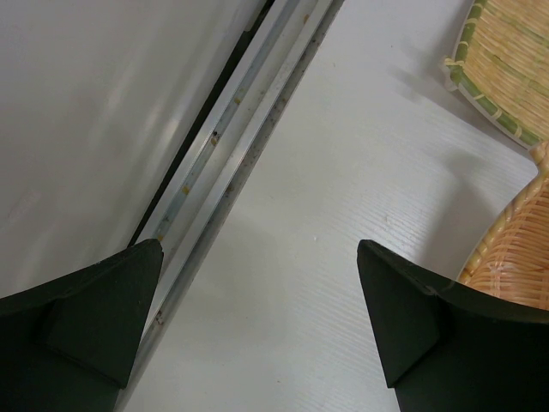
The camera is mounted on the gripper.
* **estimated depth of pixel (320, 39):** 0.255 m
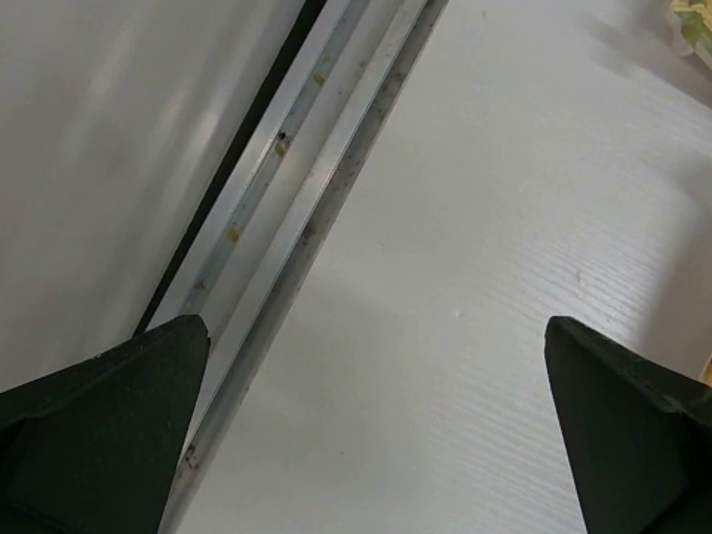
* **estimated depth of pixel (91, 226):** 0.277 m
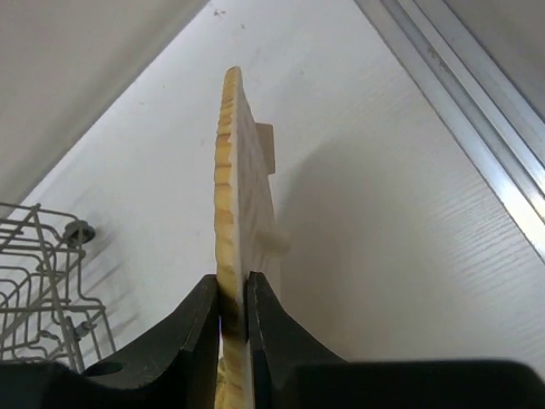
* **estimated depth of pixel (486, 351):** 0.277 m
